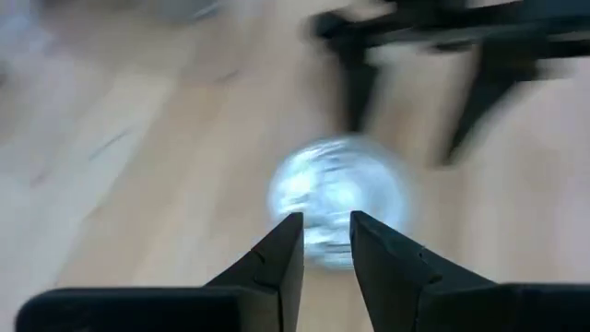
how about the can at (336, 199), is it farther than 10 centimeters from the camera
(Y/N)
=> Y
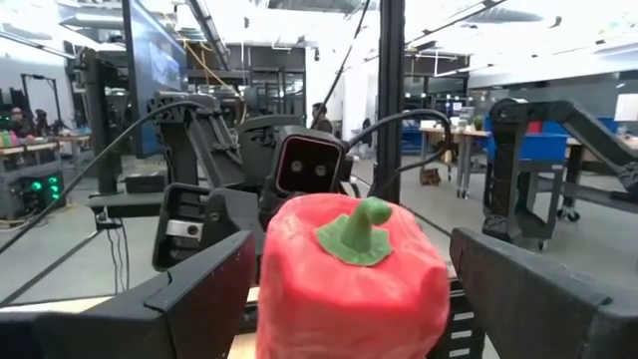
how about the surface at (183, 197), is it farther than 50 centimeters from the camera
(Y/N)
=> N
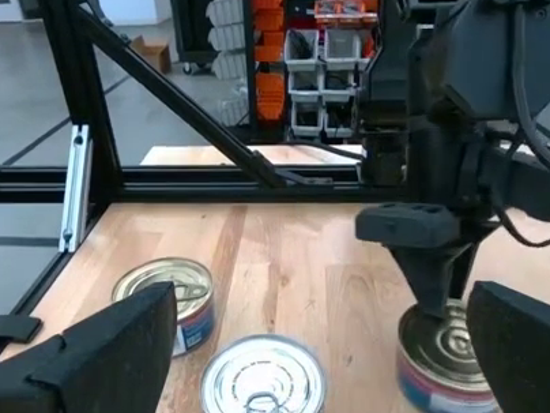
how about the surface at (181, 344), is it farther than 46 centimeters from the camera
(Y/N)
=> N
